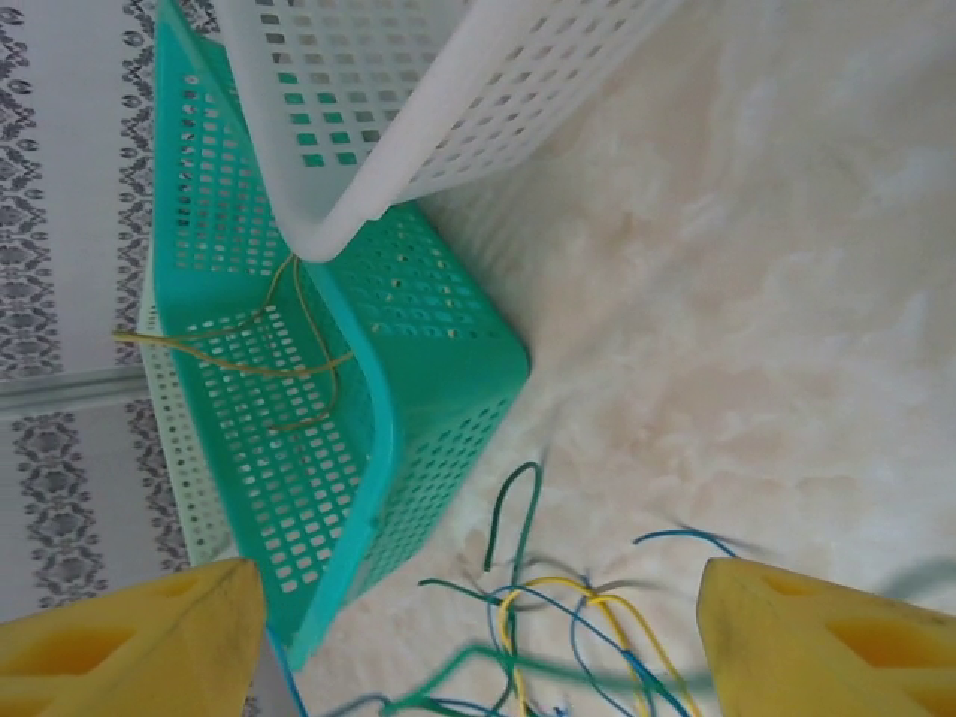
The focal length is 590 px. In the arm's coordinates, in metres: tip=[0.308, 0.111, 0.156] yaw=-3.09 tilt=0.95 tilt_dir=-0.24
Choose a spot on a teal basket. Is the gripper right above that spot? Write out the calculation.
Teal basket: at (435, 360)
Spot straight below the gripper: (860, 419)
Offset right in the picture: about -0.131 m
Offset up in the picture: about 0.007 m
Picture right, in the arm's axes = (cos(yaw), sin(yaw)) = (cos(-3.09), sin(-3.09)) = (-0.999, -0.052)
Picture up, in the arm's axes = (-sin(yaw), cos(yaw)) = (0.052, -0.999)
Move = offset right * picture right + offset up * picture up = -0.131 * (-0.999, -0.052) + 0.007 * (0.052, -0.999) = (0.131, 0.000) m
New position = tip + move = (0.308, 0.111) + (0.131, 0.000) = (0.439, 0.111) m
Length of the move = sqrt(0.131^2 + 0.000^2) = 0.131 m
Lined up (within 0.02 m)? 0.131 >= 0.02, so no
